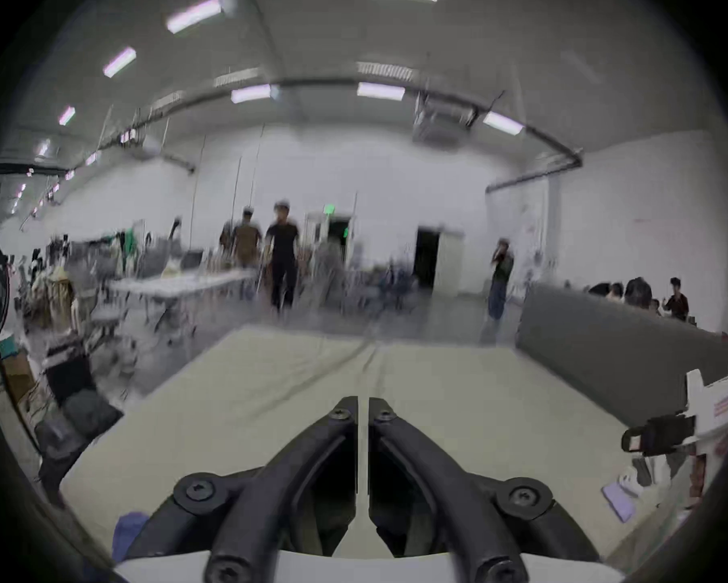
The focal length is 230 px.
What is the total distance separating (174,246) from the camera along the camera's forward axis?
2149mm

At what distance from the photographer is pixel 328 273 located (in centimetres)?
396.4

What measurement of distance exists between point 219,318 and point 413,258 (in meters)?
5.681

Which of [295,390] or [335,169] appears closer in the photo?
[295,390]

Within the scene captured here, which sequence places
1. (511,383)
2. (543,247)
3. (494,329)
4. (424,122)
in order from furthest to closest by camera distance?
1. (543,247)
2. (494,329)
3. (424,122)
4. (511,383)

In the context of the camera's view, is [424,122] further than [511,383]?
Yes

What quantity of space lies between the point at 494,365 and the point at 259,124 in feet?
29.730

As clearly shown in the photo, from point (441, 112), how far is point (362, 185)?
3.916m

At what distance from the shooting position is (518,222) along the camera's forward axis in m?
6.744

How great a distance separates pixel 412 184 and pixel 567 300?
259.26 inches

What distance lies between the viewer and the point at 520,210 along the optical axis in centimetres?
666.3

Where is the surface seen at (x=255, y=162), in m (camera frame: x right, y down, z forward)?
(-3.630, -4.302, 6.362)

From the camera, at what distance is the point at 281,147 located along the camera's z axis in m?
6.303

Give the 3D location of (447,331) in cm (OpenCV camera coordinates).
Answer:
(133.5, 63.5, 346.3)

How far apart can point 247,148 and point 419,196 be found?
605.5 centimetres

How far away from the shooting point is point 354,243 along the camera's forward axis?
6.961 m

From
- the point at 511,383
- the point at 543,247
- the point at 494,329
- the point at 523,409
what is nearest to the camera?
the point at 523,409

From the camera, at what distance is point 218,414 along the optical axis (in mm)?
601

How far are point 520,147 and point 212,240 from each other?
35.332 feet

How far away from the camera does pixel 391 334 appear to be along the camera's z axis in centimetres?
317.1

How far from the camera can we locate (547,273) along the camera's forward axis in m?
5.823

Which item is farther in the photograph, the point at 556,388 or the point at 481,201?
the point at 481,201

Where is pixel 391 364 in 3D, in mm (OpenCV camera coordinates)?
(141, 376, 1143)
